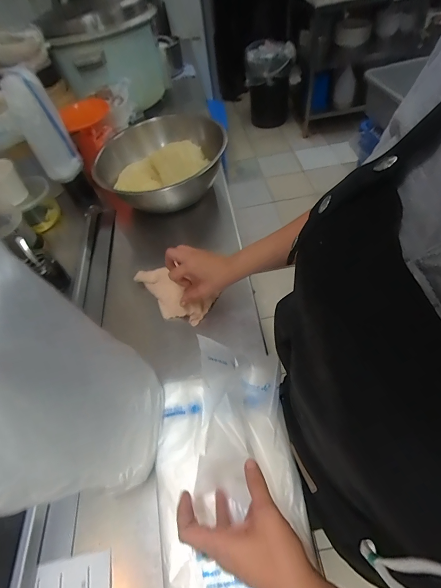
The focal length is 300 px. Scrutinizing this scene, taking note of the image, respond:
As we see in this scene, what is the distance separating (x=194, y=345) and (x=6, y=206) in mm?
575

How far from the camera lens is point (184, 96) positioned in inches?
47.68

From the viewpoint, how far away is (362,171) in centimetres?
21.2

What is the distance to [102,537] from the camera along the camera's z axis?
38.5 cm

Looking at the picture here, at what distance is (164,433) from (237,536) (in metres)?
0.183

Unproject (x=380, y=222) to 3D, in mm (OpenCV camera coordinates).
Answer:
(100, -45, 188)

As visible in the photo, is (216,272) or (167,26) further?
(167,26)

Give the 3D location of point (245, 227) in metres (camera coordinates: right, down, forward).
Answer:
(0.155, -0.410, 1.839)

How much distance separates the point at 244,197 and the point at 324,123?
87.9cm

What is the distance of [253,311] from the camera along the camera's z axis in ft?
1.867

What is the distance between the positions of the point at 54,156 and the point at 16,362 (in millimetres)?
752

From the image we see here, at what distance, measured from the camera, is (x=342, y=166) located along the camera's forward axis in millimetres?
1945

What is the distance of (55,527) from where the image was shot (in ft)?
1.280

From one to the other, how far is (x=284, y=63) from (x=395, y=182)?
237.2 centimetres

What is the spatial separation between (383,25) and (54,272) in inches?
101.67

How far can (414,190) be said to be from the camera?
180 mm

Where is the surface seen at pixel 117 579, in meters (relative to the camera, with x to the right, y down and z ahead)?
(-0.124, 0.342, 0.359)

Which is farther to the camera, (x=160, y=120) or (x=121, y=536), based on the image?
(x=160, y=120)

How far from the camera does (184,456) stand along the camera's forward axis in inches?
15.98

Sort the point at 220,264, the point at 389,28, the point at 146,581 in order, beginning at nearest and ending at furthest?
the point at 146,581, the point at 220,264, the point at 389,28

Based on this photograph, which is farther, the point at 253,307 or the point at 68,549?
the point at 253,307

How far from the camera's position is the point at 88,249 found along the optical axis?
714 mm

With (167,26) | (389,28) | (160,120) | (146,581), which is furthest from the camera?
(389,28)
